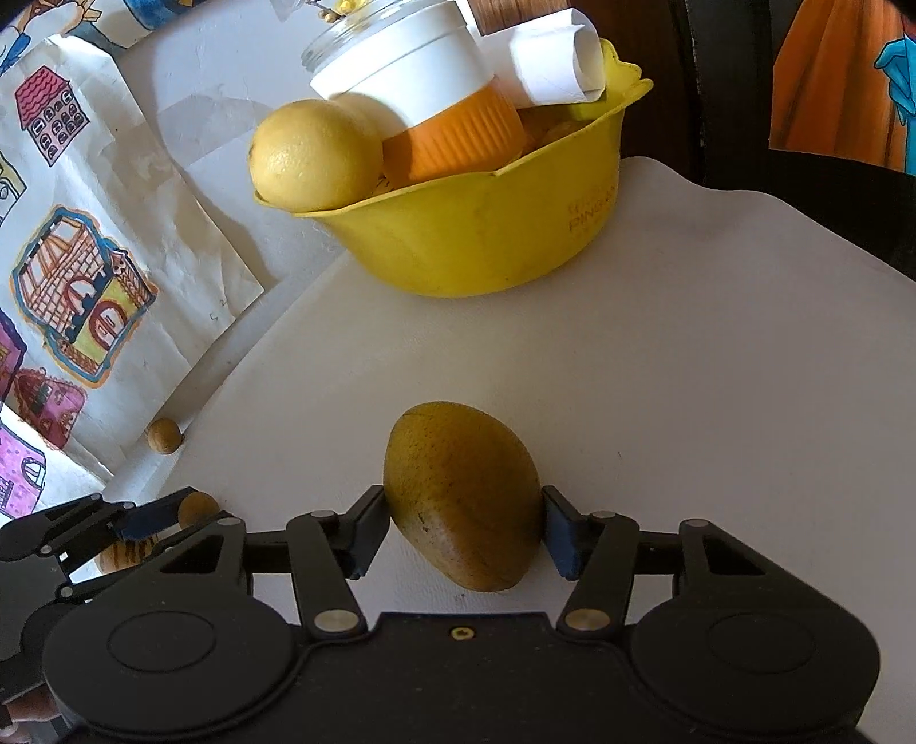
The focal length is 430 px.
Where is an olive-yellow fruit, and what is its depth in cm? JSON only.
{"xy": [462, 489], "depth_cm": 11.5}
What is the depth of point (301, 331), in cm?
27.2
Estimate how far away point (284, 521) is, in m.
0.198
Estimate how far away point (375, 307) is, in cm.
25.8
